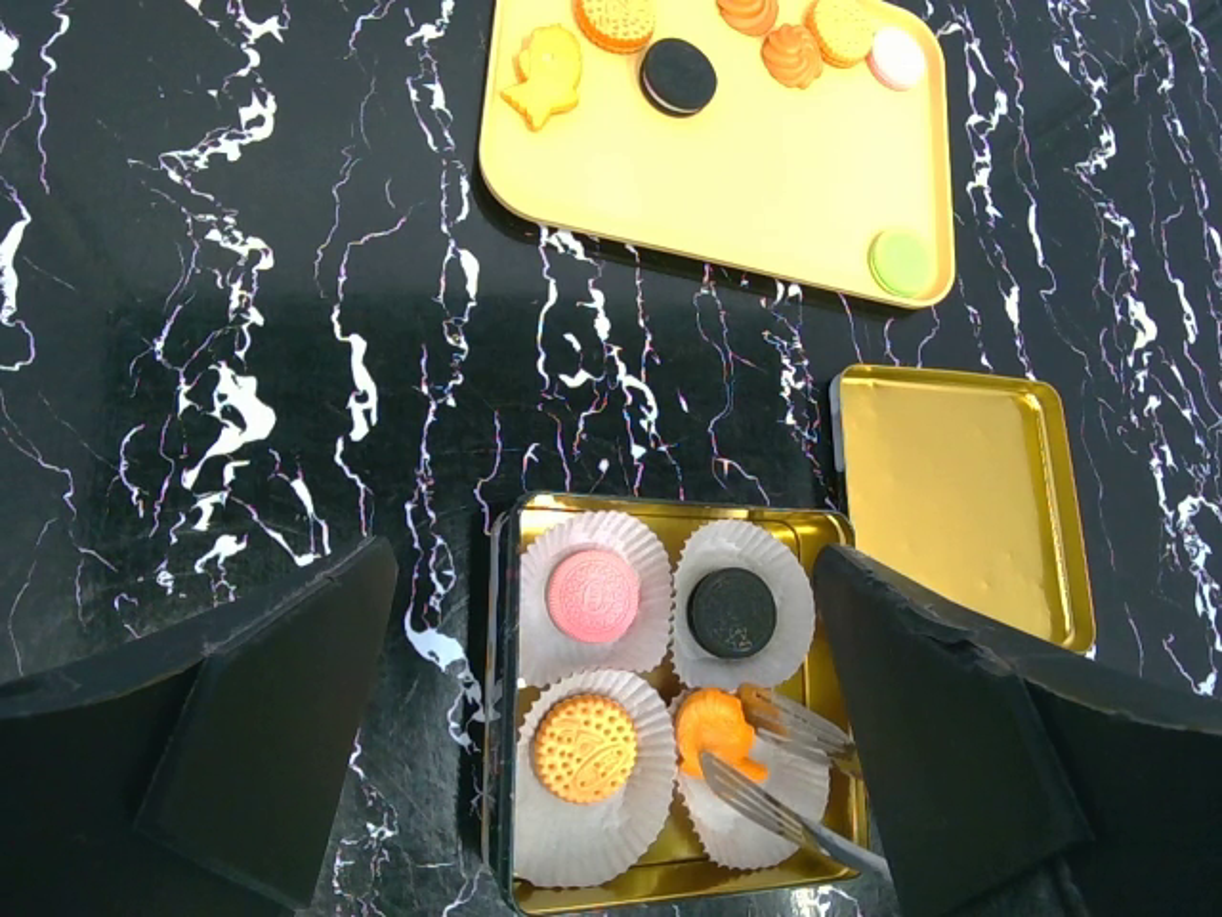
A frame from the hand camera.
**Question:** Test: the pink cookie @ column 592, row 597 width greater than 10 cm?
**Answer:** no

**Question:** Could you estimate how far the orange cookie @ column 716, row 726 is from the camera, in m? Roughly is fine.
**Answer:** roughly 0.34 m

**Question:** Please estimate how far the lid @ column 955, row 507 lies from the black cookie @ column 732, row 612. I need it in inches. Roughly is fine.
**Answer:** roughly 7 in

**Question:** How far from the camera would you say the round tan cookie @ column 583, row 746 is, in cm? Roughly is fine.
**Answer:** roughly 34 cm

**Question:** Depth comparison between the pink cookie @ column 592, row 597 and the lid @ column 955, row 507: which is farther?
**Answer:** the lid

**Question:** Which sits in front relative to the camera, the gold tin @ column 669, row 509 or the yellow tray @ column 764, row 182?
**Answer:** the gold tin

